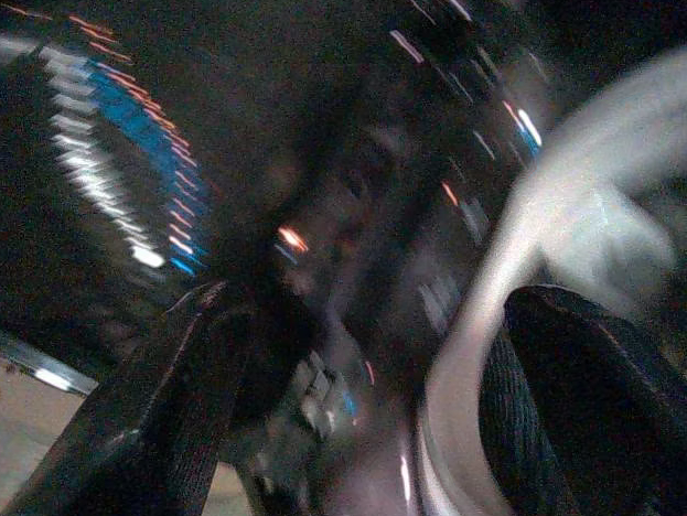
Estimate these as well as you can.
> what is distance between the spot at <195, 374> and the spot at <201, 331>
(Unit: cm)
approx. 0.8 cm
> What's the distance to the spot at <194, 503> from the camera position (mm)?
approx. 70 mm
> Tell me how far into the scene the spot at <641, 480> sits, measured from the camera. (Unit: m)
approx. 0.062 m
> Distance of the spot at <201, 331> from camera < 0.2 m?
yes
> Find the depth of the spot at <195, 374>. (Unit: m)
approx. 0.071 m
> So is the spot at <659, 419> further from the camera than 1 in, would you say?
yes
